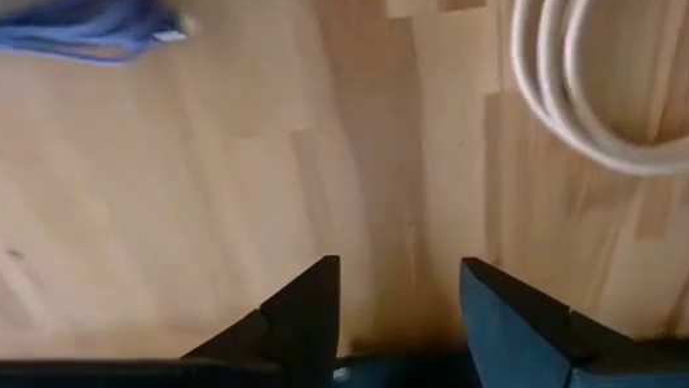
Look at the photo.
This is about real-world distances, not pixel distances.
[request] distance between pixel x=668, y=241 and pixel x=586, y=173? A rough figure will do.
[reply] ~7 cm
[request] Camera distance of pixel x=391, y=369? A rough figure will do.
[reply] The camera is 26 cm from pixel x=391, y=369.
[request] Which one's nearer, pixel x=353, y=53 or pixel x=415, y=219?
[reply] That would be pixel x=353, y=53.
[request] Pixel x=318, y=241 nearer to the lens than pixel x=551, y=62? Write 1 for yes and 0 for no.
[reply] 0
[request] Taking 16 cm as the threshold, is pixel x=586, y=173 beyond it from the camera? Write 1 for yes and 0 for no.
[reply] 1
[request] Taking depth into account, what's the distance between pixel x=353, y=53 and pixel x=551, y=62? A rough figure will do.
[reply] roughly 9 cm
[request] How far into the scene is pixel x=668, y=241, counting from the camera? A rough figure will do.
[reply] Close to 23 cm.
